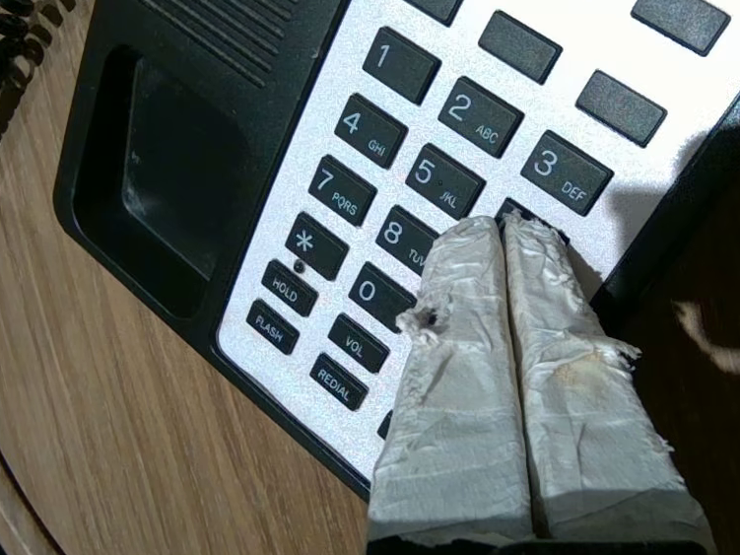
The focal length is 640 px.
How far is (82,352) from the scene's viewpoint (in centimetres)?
24.1

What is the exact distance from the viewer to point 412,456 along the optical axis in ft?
0.25

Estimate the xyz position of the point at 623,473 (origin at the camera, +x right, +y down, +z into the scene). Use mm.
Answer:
(30, 23, 72)

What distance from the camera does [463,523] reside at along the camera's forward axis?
0.227 feet

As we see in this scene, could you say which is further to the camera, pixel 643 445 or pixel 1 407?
pixel 1 407

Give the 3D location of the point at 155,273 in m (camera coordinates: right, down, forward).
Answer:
(-0.060, -0.001, 0.188)

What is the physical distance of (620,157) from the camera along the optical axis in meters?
0.11

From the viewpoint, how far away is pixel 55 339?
246mm

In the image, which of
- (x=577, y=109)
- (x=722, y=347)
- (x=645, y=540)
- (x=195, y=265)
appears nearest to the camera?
(x=645, y=540)

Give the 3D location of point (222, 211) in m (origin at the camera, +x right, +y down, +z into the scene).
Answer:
(-0.039, -0.018, 0.177)

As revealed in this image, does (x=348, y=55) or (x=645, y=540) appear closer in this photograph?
(x=645, y=540)

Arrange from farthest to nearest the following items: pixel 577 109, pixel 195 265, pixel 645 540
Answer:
pixel 195 265, pixel 577 109, pixel 645 540

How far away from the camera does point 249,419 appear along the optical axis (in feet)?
0.69

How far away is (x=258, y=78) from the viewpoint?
5.90 inches

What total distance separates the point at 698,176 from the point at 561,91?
0.096 feet

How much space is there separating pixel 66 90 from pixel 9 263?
0.239 ft

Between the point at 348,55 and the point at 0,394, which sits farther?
the point at 0,394

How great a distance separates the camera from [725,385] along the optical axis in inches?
5.63

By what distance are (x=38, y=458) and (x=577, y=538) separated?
0.816 feet

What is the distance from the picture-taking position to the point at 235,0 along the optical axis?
0.15 metres

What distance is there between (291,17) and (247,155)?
3.6 cm

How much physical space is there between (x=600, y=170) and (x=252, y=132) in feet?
0.27

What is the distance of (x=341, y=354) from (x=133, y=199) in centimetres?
8.6
